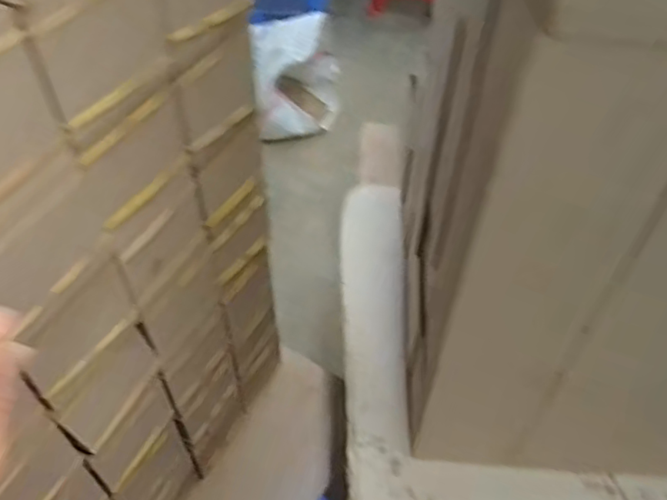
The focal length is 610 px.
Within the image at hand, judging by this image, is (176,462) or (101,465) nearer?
(101,465)

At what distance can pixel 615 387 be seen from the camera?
3.112 feet

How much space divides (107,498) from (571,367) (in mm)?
522

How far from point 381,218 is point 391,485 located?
1.320 ft

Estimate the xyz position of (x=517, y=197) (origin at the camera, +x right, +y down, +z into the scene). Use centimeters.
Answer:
(14.6, -4.2, 48.4)

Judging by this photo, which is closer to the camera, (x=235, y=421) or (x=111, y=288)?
(x=111, y=288)

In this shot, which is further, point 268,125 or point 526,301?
point 268,125

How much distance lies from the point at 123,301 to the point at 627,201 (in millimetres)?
430

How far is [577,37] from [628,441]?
78.7 centimetres

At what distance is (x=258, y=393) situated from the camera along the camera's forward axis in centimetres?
102.7

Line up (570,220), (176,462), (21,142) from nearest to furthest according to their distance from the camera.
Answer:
(21,142), (570,220), (176,462)

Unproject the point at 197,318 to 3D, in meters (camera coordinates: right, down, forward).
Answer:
(-0.158, 0.079, 0.711)

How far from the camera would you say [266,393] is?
1.027 metres

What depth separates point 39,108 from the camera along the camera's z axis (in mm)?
401

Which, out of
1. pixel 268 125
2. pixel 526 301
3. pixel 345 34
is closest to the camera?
pixel 526 301

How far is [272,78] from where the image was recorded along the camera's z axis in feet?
6.908

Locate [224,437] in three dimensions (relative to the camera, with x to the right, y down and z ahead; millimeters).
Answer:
(-171, 293, 958)

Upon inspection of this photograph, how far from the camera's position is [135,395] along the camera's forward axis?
658 millimetres

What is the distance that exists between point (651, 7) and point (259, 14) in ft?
7.101

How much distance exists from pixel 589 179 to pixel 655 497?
47.0 cm

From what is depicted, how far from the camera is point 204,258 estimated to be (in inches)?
26.65

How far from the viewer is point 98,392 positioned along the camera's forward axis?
59.1cm

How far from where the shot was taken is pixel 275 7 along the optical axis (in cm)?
225.1
